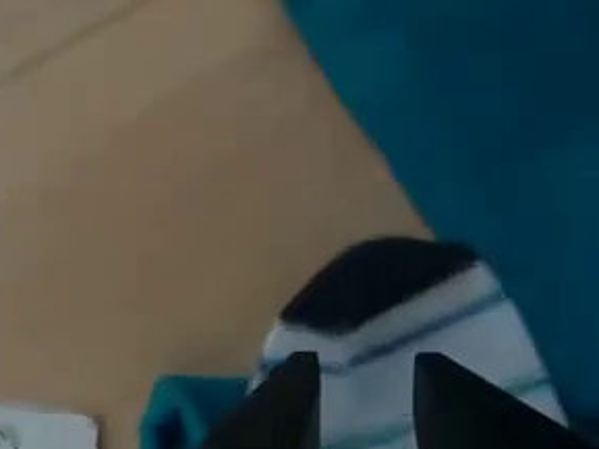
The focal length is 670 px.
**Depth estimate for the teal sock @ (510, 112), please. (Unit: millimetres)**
I'd estimate 162 mm.

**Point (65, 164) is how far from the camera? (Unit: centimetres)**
The depth is 16.8 cm.

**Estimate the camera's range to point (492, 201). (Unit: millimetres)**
Looks like 162 mm.

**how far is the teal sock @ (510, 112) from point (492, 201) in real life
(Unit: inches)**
About 0.9 in.

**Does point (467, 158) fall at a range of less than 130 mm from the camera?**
No.

